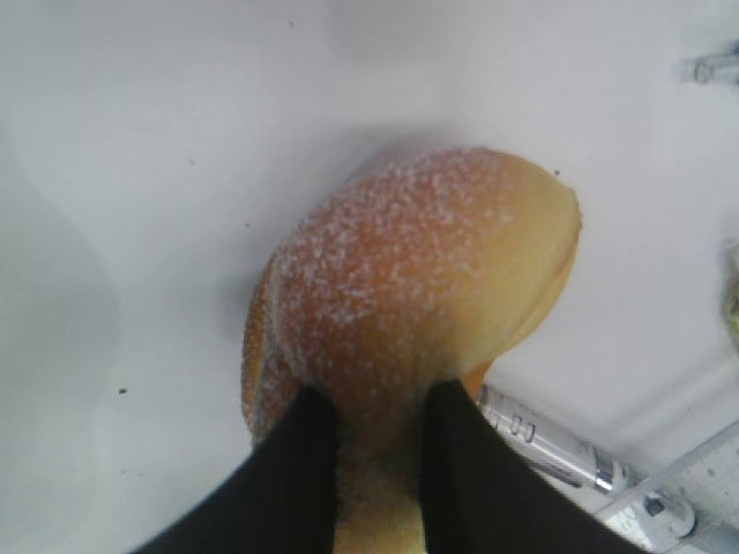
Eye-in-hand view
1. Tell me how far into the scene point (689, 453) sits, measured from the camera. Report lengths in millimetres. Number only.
176
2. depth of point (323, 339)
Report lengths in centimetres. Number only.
9.4
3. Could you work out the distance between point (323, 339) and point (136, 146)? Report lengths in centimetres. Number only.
8.2
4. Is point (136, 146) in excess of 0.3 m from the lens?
no
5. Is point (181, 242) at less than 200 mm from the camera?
yes
